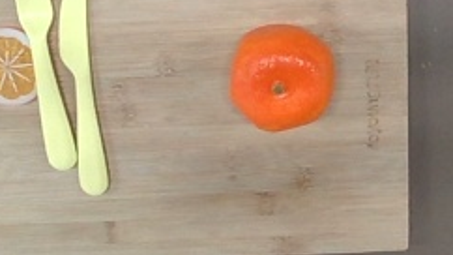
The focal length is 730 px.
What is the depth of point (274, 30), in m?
0.508
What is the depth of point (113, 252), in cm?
56.8
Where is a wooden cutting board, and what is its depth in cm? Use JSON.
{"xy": [206, 186], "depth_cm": 55.7}
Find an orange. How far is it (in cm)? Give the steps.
Position in the image: (281, 70)
Edges: (282, 25), (282, 130)
Span in pixels = 130 - 25 = 105 px
Physical span ≈ 7.2 cm
Distance from the camera = focal length × physical span / span in pixels = 730 × 7.2 / 105 = 50.1 cm
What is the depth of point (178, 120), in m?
0.546
